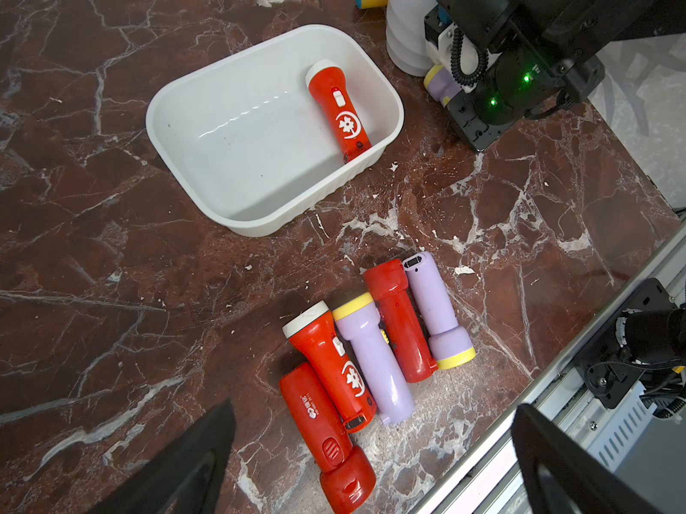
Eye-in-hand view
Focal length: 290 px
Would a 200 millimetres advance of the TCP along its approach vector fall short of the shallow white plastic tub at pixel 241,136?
yep
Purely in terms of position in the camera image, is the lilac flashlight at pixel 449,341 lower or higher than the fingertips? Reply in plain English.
In the camera image, the lilac flashlight at pixel 449,341 appears higher than the fingertips.
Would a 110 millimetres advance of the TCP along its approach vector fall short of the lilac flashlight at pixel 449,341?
yep
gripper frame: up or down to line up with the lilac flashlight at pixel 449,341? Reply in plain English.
To aim directly at the lilac flashlight at pixel 449,341, the end effector must shift, in its own frame, down.
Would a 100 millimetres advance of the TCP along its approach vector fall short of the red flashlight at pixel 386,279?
yep
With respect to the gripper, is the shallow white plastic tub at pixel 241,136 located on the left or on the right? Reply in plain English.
The shallow white plastic tub at pixel 241,136 is positioned to the gripper's left.
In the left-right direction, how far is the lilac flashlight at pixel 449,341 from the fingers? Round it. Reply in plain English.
The sideways correction needed to align the end effector with the lilac flashlight at pixel 449,341 is 8 centimetres to the right.
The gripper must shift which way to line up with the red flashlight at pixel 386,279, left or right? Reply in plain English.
Compared with the jaws, the red flashlight at pixel 386,279 is off to the right.
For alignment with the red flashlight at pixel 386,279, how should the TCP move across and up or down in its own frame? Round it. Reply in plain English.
To line the gripper up with the red flashlight at pixel 386,279 in its own frame, it should move 2 centimetres to the right and 7 centimetres down.
